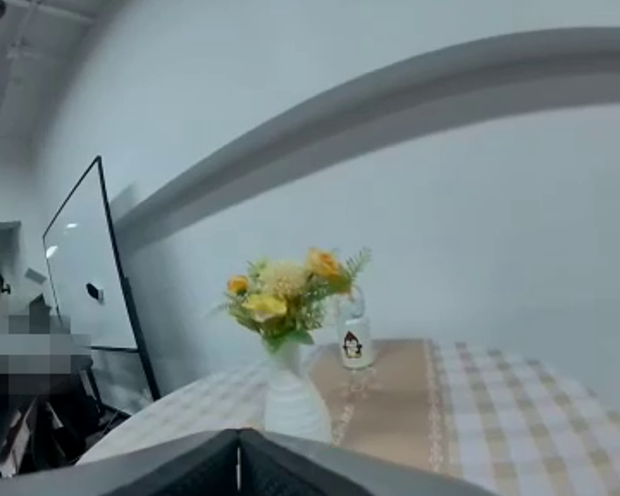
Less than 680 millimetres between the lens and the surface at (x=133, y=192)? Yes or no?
no
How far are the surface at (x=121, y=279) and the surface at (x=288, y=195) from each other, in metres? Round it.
About 0.83 metres apart.
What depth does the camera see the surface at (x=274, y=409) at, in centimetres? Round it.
Maybe 32 centimetres.
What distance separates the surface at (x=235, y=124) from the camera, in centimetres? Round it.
The surface at (x=235, y=124) sits about 89 centimetres away.
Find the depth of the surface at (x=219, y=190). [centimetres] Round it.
About 108 centimetres.
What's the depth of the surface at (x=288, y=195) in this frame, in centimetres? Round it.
Close to 96 centimetres.
